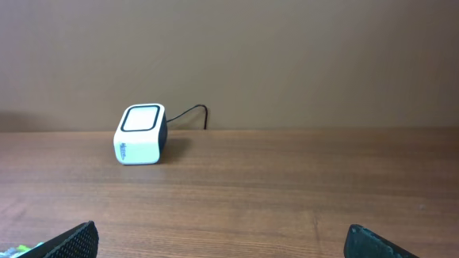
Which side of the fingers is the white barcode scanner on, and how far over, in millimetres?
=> 156 left
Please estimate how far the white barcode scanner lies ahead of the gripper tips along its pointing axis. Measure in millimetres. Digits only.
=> 384
